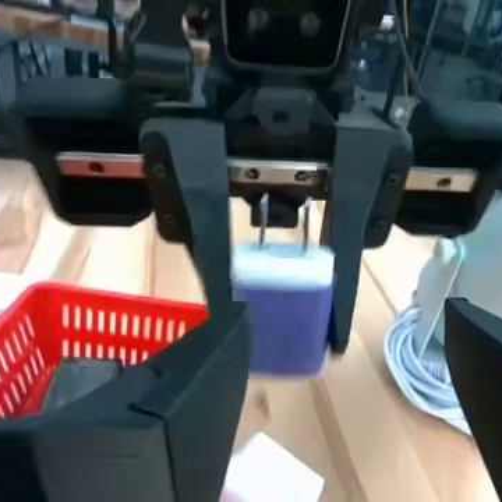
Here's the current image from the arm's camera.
In the left-right direction, how far is the red tray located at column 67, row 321 from the fingers?
16.3 cm to the left
How far does the hand have to reach forward to get level with the red tray?
14.8 cm
